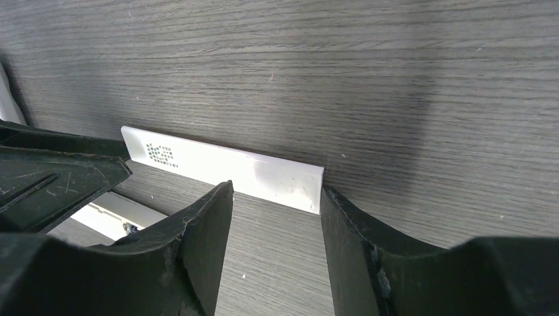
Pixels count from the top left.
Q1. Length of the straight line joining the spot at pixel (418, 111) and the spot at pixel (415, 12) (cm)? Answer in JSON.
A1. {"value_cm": 3.8}

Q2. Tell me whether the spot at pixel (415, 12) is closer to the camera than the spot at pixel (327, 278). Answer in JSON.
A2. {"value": true}

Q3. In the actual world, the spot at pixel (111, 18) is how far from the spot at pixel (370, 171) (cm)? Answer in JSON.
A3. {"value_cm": 18.7}

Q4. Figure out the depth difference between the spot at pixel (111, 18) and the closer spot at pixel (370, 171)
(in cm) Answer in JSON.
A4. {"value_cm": 4.5}

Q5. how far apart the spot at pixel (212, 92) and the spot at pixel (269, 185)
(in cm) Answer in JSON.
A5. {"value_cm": 6.3}

